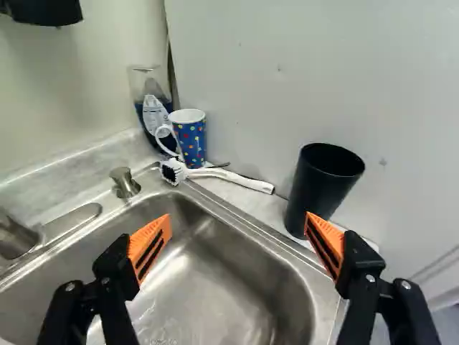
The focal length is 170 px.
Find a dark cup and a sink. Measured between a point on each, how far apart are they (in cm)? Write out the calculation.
Dark cup: at (312, 198), depth ≈ 25.3 cm
Sink: at (216, 276), depth ≈ 45.6 cm
Difference in the image plane ≈ 28.3 cm
Depth difference = 45.6 − 25.3 = 20.3 cm
Total distance = √(difference in the image plane² + depth difference²) = √(28.3² + 20.3²) = 34.8 cm
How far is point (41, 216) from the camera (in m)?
0.34
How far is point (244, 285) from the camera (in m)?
0.43
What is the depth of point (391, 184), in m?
0.30
